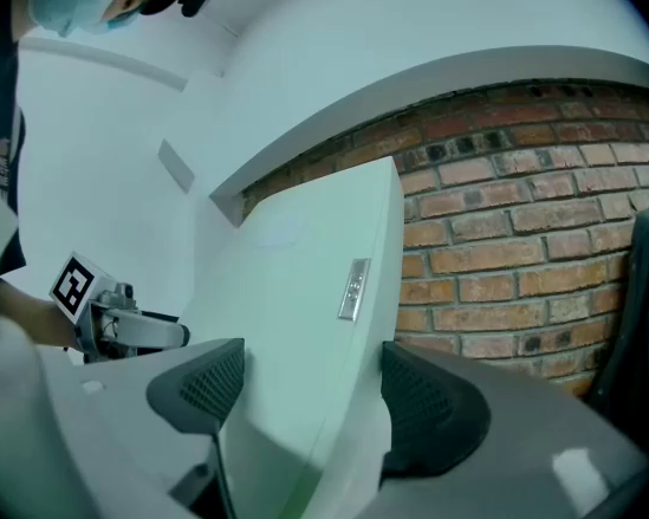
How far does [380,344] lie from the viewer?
8.5cm

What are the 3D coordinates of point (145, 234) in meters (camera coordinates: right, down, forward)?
(-0.675, -0.092, 0.491)

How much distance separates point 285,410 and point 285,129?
48.7 cm

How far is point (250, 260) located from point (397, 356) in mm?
115

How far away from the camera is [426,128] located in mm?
326

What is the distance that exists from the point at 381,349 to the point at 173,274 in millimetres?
779

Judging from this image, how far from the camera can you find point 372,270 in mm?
91

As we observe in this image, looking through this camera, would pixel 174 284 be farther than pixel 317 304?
Yes

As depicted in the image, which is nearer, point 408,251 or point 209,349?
point 209,349

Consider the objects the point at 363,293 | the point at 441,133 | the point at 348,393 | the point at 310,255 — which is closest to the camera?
the point at 348,393

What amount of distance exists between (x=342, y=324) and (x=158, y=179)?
912 millimetres

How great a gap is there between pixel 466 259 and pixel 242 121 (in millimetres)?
725

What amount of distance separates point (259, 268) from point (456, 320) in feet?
1.217

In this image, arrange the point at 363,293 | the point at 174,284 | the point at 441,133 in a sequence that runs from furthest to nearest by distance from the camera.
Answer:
the point at 174,284 > the point at 441,133 > the point at 363,293

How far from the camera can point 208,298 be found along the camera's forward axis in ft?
0.440

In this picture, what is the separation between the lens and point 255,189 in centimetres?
66.2

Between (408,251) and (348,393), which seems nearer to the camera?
(348,393)

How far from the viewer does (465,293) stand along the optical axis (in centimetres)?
29.5

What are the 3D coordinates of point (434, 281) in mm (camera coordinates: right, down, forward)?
(219, 45, 329)

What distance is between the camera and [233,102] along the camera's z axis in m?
0.522

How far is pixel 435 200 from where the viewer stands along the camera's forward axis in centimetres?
32.8

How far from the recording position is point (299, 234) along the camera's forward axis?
12.1cm

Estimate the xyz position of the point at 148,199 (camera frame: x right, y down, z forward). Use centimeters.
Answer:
(-69.5, -23.9, 49.9)
